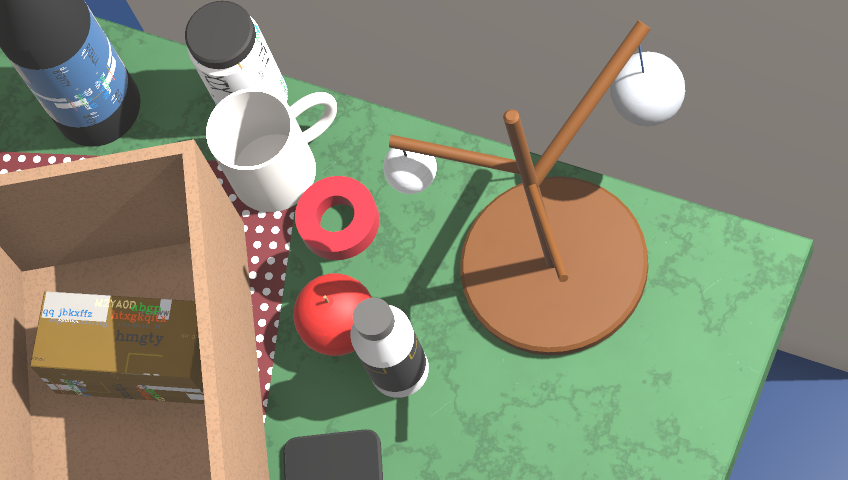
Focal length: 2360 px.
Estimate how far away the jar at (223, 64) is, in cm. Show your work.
Real size ≈ 5.9 cm
Endpoints: (200, 76), (266, 43)
Size in pixels = sqrt((266 - 200)^2 + (76 - 43)^2) = 74 px
Distance from the camera = focal length * real size / size in pixels = 2360 * 5.9 / 74 = 188.2 cm
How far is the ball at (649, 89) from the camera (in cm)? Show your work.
Real size ≈ 5.5 cm
Endpoints: (628, 120), (671, 60)
Size in pixels = sqrt((671 - 628)^2 + (120 - 60)^2) = 74 px
Distance from the camera = focal length * real size / size in pixels = 2360 * 5.5 / 74 = 175.4 cm
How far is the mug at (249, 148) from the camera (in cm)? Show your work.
Real size ≈ 8.7 cm
Endpoints: (209, 146), (312, 153)
Size in pixels = sqrt((312 - 209)^2 + (153 - 146)^2) = 103 px
Distance from the camera = focal length * real size / size in pixels = 2360 * 8.7 / 103 = 199.3 cm
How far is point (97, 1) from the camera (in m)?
2.970
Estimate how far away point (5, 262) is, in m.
1.921
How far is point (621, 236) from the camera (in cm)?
188.3
